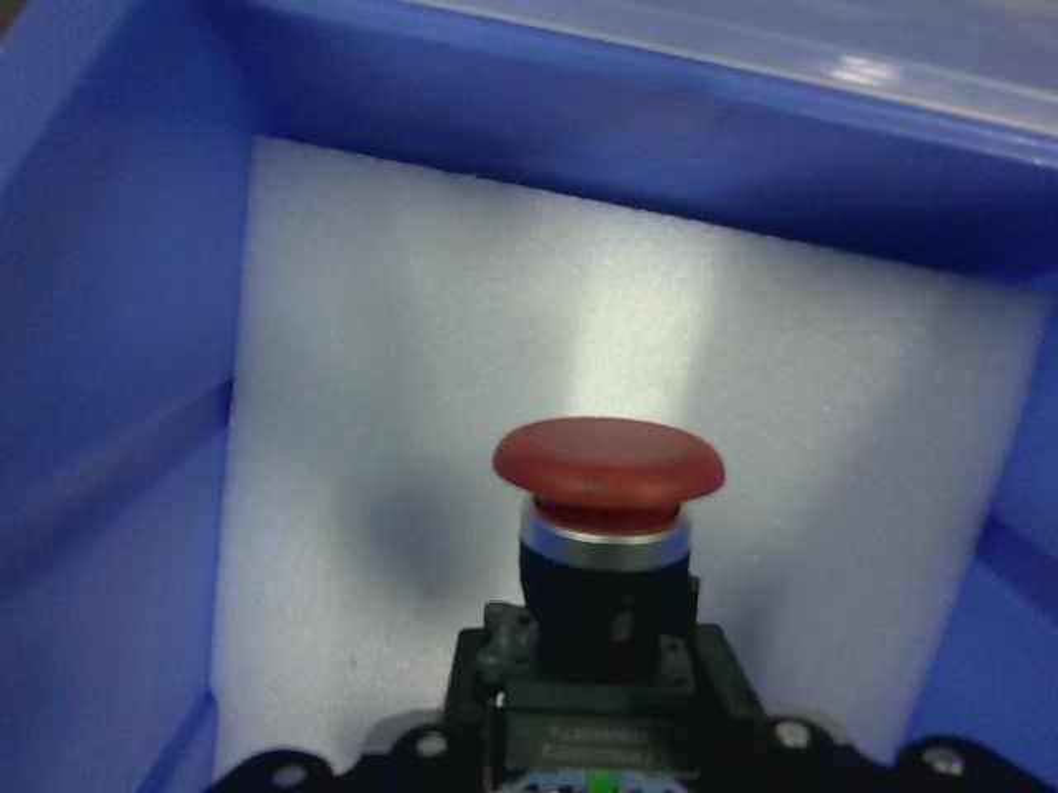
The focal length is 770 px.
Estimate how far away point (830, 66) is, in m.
0.123
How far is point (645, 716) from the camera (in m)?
0.125
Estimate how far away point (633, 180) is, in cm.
15.5
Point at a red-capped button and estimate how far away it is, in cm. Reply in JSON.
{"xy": [607, 474], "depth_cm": 13.1}
